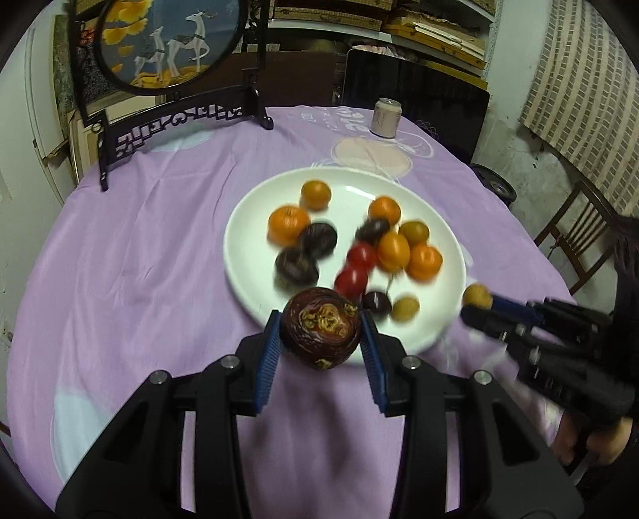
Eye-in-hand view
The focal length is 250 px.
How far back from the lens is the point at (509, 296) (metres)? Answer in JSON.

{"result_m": 0.253}

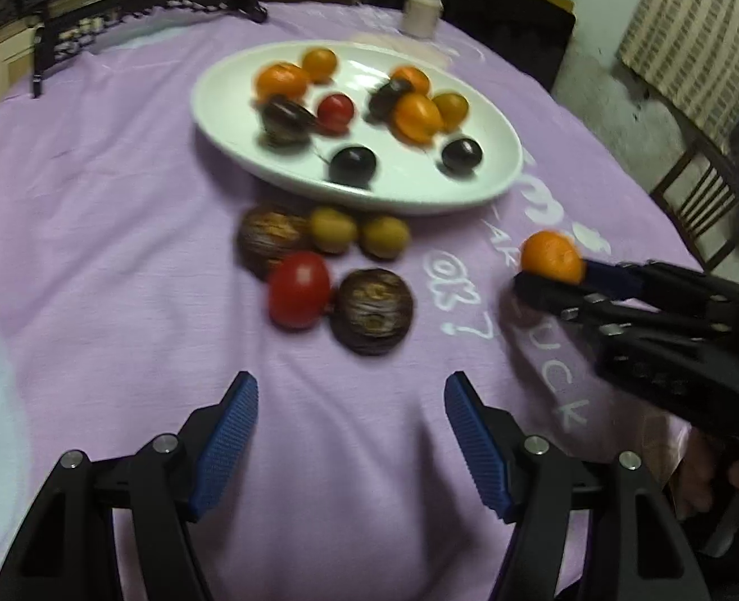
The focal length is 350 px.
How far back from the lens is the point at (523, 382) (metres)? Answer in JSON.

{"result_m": 0.168}

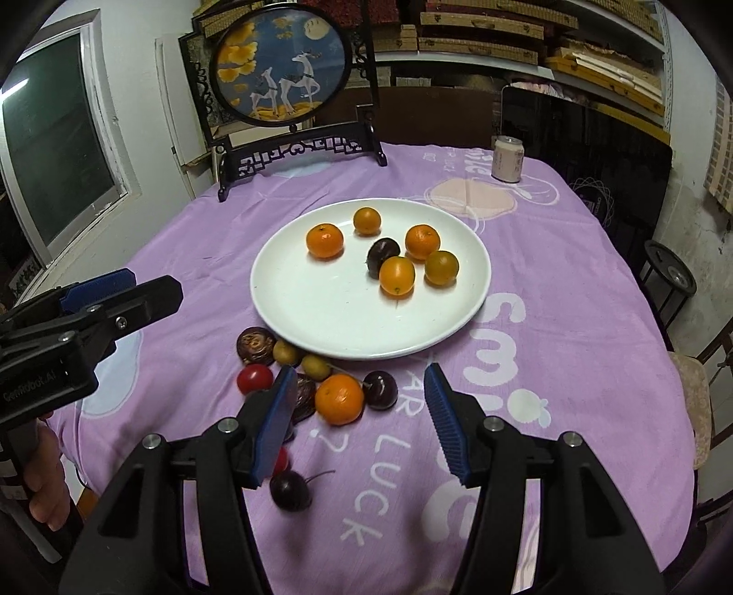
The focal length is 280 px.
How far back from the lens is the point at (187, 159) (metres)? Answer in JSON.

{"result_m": 1.203}

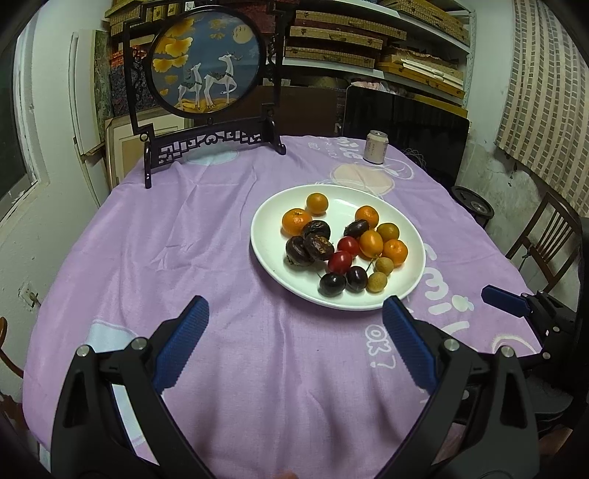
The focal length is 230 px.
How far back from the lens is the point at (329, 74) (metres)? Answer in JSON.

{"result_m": 1.114}

